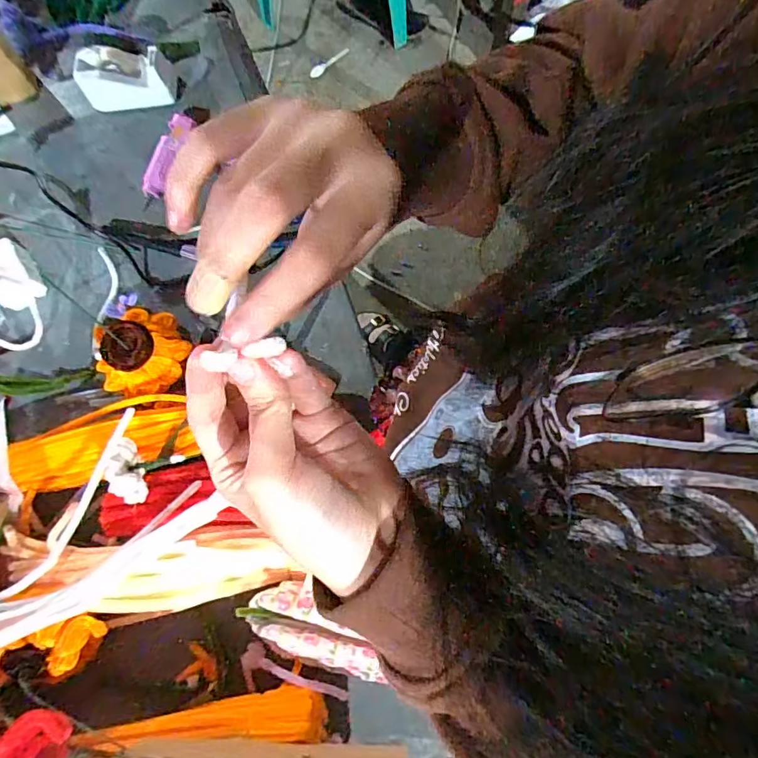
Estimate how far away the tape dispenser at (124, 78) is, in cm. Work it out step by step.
Endpoints: (73, 77), (177, 77)
Physical size ≈ 12.0 cm
Apparent size = 177 - 73 = 104 px
Focal length ≈ 500 px
Depth = focal length × physical size / apparent size = 500 × 12.0 / 104 = 57.7 cm
